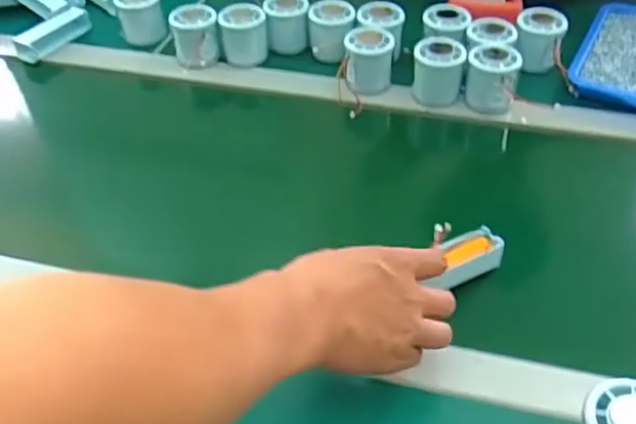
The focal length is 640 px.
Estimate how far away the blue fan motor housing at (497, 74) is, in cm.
71.8
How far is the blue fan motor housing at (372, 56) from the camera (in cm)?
74.8
